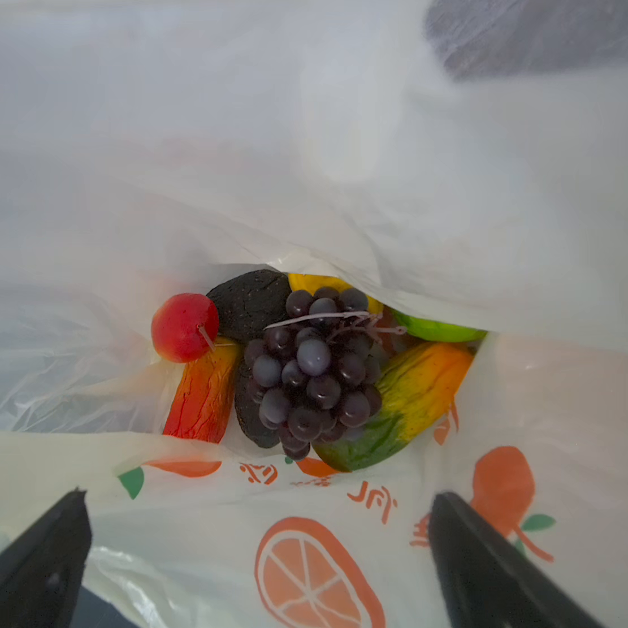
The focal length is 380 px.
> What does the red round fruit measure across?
I'd put it at 53 mm.
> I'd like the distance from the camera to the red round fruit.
Close to 284 mm.
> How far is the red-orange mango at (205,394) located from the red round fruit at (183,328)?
It comes to 53 mm.
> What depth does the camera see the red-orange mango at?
I'd estimate 297 mm.
